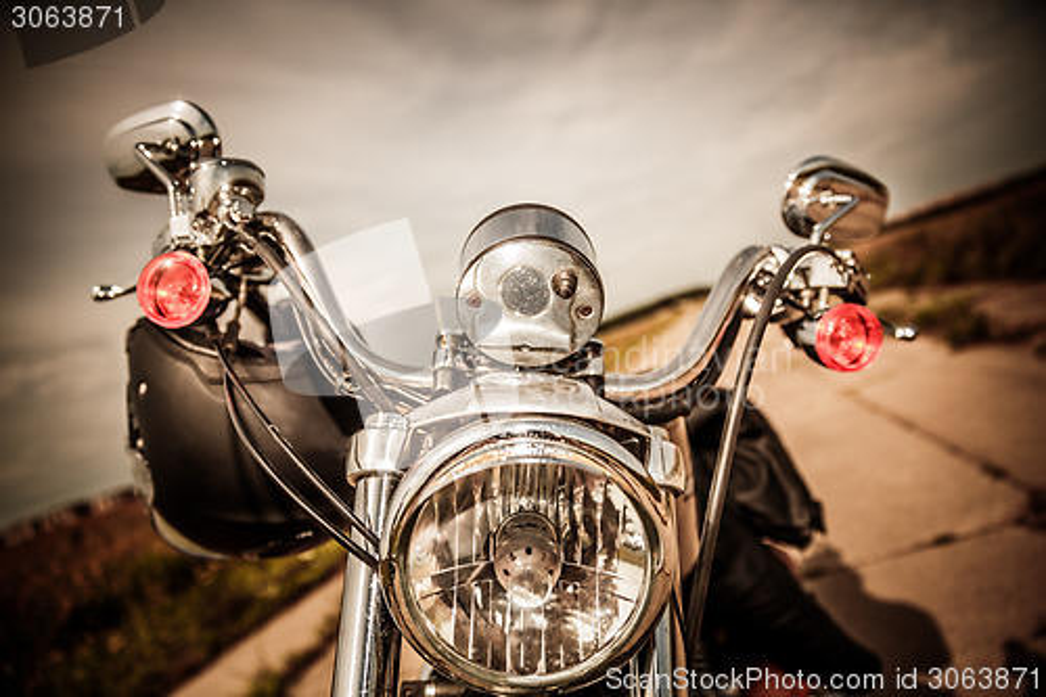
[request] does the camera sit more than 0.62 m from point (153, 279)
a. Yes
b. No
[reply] b
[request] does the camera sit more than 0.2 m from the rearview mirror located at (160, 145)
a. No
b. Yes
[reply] b
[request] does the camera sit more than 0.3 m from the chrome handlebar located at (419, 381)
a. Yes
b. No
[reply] a
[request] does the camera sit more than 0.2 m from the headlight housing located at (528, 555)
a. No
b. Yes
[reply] b
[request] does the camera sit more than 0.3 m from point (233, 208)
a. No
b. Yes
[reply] b
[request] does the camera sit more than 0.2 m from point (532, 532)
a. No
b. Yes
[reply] b
